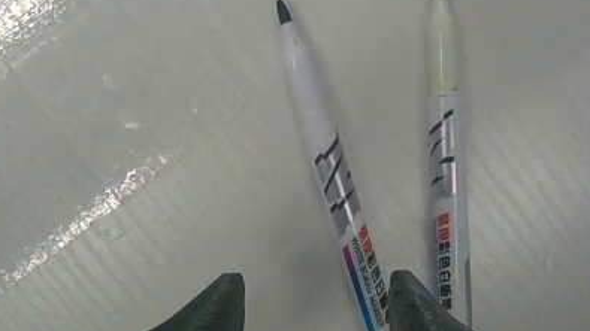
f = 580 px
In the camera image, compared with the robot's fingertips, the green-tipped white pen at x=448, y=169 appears higher.
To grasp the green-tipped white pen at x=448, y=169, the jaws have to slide right.
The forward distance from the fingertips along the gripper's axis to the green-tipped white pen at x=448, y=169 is 0.035 m.
